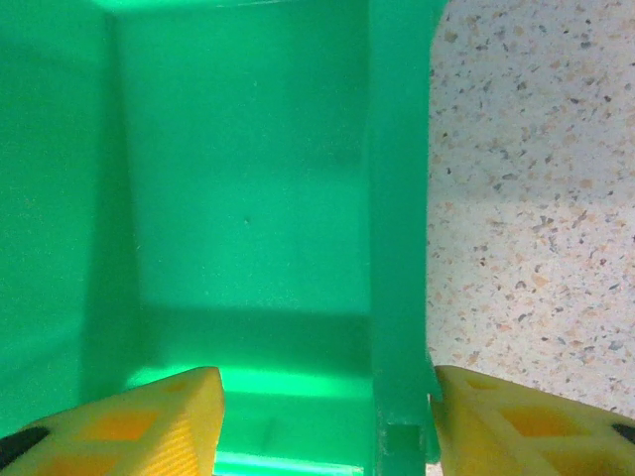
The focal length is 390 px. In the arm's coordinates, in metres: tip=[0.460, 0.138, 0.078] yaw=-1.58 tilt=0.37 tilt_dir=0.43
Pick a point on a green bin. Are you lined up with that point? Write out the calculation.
Green bin: at (214, 176)
Where the gripper would land: (348, 312)
Offset right in the picture ≈ -0.051 m
Offset up in the picture ≈ 0.053 m
Picture right, in the arm's axes = (cos(yaw), sin(yaw)) = (cos(-1.58), sin(-1.58)) = (-0.009, -1.000)
Picture up, in the arm's axes = (-sin(yaw), cos(yaw)) = (1.000, -0.009)
Move = offset right × picture right + offset up × picture up = -0.051 × (-0.009, -1.000) + 0.053 × (1.000, -0.009) = (0.053, 0.051) m
Goal = tip + move = (0.460, 0.138) + (0.053, 0.051) = (0.513, 0.189) m
Length of the move = √(0.053² + 0.051²) = 0.074 m
Lined up (within 0.02 m)? 0.074 ≥ 0.02, so no
